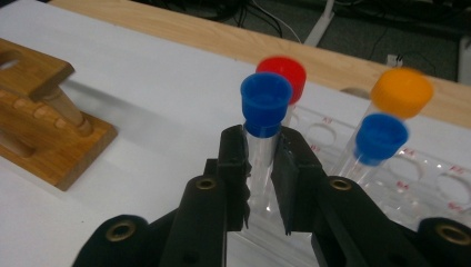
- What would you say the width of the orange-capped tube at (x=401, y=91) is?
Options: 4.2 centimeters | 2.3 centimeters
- 2.3 centimeters
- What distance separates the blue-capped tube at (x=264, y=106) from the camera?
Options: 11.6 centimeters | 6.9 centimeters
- 6.9 centimeters
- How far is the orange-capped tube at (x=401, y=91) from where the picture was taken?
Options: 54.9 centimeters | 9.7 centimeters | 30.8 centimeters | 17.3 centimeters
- 9.7 centimeters
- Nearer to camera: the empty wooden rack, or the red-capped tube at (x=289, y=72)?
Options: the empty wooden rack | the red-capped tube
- the red-capped tube
